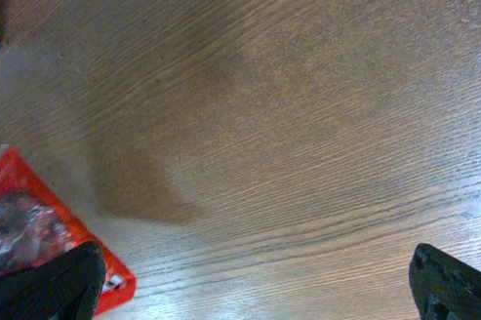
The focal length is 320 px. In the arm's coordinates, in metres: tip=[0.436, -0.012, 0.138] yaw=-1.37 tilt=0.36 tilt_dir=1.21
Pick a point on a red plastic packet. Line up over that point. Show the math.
Red plastic packet: pixel (12, 226)
Spot straight below the gripper: (316, 146)
Offset right in the image ≈ -0.219 m
Offset up in the image ≈ -0.066 m
Image right, in the arm's axes = (cos(yaw), sin(yaw)) = (cos(-1.37), sin(-1.37)) = (0.199, -0.980)
Image up, in the arm's axes = (-sin(yaw), cos(yaw)) = (0.980, 0.199)
Move = offset right × image right + offset up × image up = -0.219 × (0.199, -0.980) + (-0.066) × (0.980, 0.199) = (-0.108, 0.201) m
Target = tip + move = (0.436, -0.012) + (-0.108, 0.201) = (0.328, 0.189) m
Length of the move = √((-0.108)² + 0.201²) = 0.228 m
Lined up before the move (within 0.02 m)? 0.228 ≥ 0.02, so no
